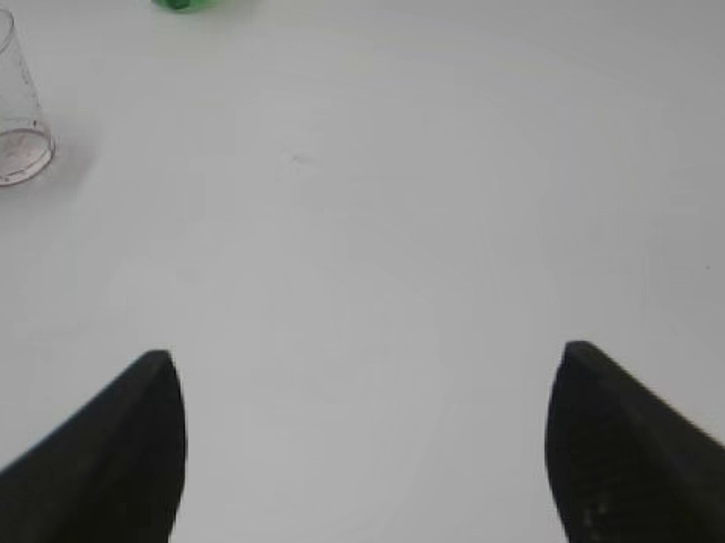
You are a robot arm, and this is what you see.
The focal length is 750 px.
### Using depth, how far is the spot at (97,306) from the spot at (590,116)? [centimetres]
32.1 cm

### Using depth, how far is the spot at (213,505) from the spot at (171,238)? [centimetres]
16.4 cm

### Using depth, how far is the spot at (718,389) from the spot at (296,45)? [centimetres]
36.0 cm

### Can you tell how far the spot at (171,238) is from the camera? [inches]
17.4 in

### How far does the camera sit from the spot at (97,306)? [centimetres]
41.5 cm

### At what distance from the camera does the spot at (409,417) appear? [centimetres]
36.5 cm

